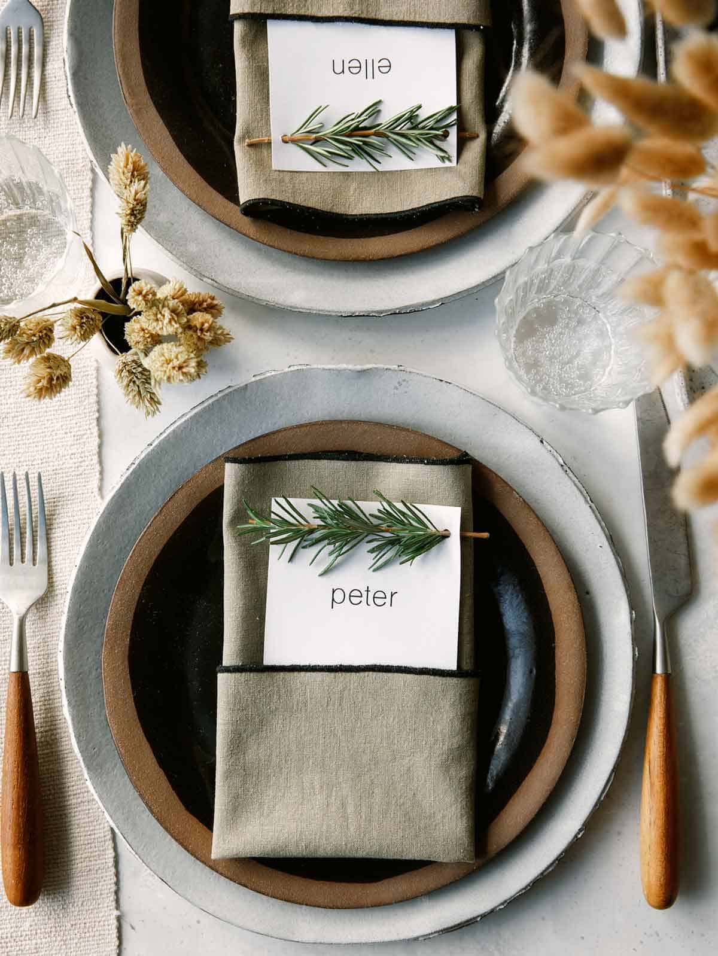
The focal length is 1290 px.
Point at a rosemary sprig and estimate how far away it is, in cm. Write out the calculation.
Pixel: (347, 530)
Edges: (238, 526), (487, 535)
Apparent size = sqrt((487 - 238)^2 + (535 - 526)^2) = 249 px
Real size: about 11.7 cm
Distance = focal length * real size / apparent size = 1290 * 11.7 / 249 = 60.6 cm
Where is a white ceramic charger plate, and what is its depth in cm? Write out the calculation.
Pixel: (461, 433)
Edges: (246, 385), (480, 916)
Apparent size = sqrt((480 - 246)^2 + (916 - 385)^2) = 580 px
Real size: about 27.9 cm
Distance = focal length * real size / apparent size = 1290 * 27.9 / 580 = 62.1 cm
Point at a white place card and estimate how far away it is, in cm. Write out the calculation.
Pixel: (365, 605)
Edges: (266, 617), (459, 591)
Apparent size = sqrt((459 - 266)^2 + (617 - 591)^2) = 195 px
Real size: about 9.2 cm
Distance = focal length * real size / apparent size = 1290 * 9.2 / 195 = 60.9 cm
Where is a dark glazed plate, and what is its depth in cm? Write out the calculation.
Pixel: (190, 655)
Edges: (102, 666), (584, 674)
Apparent size = sqrt((584 - 102)^2 + (674 - 666)^2) = 482 px
Real size: about 23.1 cm
Distance = focal length * real size / apparent size = 1290 * 23.1 / 482 = 61.8 cm
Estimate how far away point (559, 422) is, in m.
0.659
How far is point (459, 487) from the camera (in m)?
0.607
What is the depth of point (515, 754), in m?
0.617
